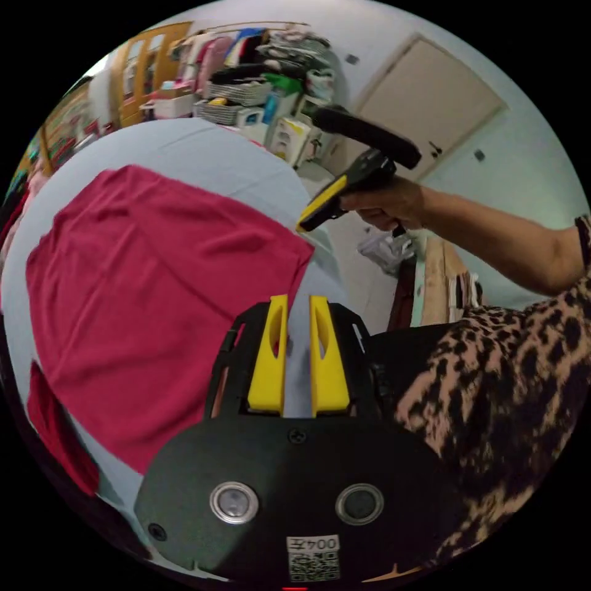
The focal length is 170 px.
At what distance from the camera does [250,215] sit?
0.243 metres

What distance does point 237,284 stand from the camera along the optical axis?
0.684 ft

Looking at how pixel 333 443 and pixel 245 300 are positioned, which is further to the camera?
pixel 245 300

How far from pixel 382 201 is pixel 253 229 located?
178mm

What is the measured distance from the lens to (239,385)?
0.214 feet

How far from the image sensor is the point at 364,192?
0.537ft

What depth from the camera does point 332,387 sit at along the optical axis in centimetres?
6.7

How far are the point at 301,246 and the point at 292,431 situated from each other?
0.828 feet

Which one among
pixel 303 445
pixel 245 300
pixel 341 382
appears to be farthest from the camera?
pixel 245 300

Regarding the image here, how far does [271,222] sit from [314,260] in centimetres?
9.2

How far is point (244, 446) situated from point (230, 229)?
25.4cm

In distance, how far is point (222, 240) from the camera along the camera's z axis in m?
0.214

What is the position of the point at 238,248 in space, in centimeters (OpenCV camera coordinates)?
(-8.3, -7.3, 22.5)

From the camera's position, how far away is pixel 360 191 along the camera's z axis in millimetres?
164

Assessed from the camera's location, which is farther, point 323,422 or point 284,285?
point 284,285

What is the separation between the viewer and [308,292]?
10.27 inches

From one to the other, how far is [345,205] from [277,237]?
0.375ft

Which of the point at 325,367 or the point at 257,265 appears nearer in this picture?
the point at 325,367

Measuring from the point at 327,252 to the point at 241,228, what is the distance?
0.154 metres

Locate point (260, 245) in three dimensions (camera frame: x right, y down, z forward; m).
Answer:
(-0.055, -0.081, 0.240)

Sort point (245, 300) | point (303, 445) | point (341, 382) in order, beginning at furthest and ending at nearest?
1. point (245, 300)
2. point (341, 382)
3. point (303, 445)

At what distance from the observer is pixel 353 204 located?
0.176 metres

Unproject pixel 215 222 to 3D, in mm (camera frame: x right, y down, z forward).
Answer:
(-124, -117, 226)
